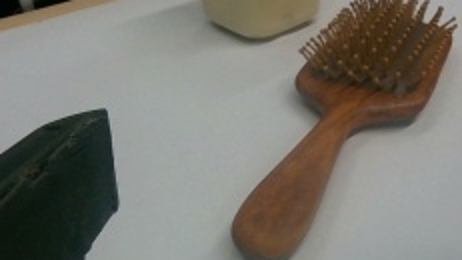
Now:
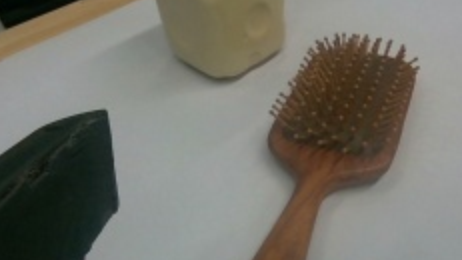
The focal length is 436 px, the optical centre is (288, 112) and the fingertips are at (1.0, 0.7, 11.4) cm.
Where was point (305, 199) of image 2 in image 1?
[332, 124]
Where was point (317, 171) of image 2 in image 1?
[345, 103]
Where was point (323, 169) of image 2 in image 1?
[351, 102]
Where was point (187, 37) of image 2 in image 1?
out of view
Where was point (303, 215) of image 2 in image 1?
[328, 136]
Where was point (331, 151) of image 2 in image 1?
[361, 88]
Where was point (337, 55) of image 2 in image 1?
[371, 5]
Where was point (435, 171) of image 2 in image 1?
out of view
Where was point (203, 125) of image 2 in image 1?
[230, 73]
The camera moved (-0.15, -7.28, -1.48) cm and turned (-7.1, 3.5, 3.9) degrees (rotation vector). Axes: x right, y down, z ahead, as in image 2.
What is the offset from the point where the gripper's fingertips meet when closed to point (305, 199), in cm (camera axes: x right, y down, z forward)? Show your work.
In image 1: (332, 124)
Lens distortion: small
Without the rotation = (332, 124) rotated by (7.1, -3.5, -3.9) degrees = (304, 68)
Shift in y = 68 - 199 = -131 px
Pixels from centre = 68 - 112 = -44 px
Depth = (focal length * move down - pixels from centre * move ahead) / shift = (436 * (-7.28) - (-44) * (-1.48)) / (-131) = (-3174.08 - 65.12) / (-131) = -3239.2 / (-131) = 24.7 cm
Right of the camera = (x - centre x) * depth / focal length = (305 - 288) * 24.7 / 436 = 1.0 cm
Down from the camera = (y - centre y) * depth / focal length = (199 - 112) * 24.7 / 436 = 4.9 cm
From the fingertips = (right, down, depth) - fingertips = (1.0, 4.9, 24.7) - (1.0, 0.7, 11.4) = (0.0, 4.2, 13.3) cm
If I closed now, would that point be between the fingertips? no
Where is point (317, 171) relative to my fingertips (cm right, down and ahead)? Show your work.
In image 1: (345, 103)
Lens distortion: small
Without the rotation = (345, 103) rotated by (7.1, -3.5, -3.9) degrees = (316, 46)
Shift in y = 46 - 171 = -125 px
Pixels from centre = 46 - 112 = -66 px
Depth = (focal length * move down - pixels from centre * move ahead) / shift = (436 * (-7.28) - (-66) * (-1.48)) / (-125) = (-3174.08 - 97.68) / (-125) = -3271.76 / (-125) = 26.2 cm
Right of the camera = (x - centre x) * depth / focal length = (317 - 288) * 26.2 / 436 = 1.7 cm
Down from the camera = (y - centre y) * depth / focal length = (171 - 112) * 26.2 / 436 = 3.5 cm
From the fingertips = (right, down, depth) - fingertips = (1.7, 3.5, 26.2) - (1.0, 0.7, 11.4) = (0.7, 2.8, 14.8) cm
If I closed now, would that point be between the fingertips? no
